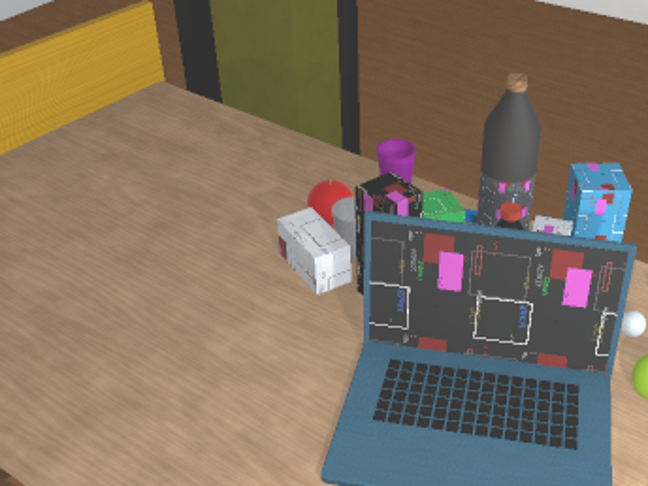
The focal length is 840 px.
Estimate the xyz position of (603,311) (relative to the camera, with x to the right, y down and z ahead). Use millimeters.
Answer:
(368, 92, 1066)

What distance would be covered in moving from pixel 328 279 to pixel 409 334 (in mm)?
189

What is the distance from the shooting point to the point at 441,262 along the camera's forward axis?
1096 mm

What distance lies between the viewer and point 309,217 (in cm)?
135.3

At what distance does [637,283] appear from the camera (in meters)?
1.292

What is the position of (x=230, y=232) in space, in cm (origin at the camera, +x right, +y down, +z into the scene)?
(-15.3, -1.7, 145.2)

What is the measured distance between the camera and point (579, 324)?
108.6 cm

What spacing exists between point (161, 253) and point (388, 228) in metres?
0.474

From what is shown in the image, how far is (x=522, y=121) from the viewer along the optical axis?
3.971ft

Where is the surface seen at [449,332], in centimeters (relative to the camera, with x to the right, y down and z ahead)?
(17.4, 12.5, 114.9)

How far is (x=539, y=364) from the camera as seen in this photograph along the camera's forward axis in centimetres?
113.5

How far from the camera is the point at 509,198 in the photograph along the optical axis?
1279mm

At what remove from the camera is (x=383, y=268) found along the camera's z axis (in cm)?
112.5

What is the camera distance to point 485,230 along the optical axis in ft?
3.460
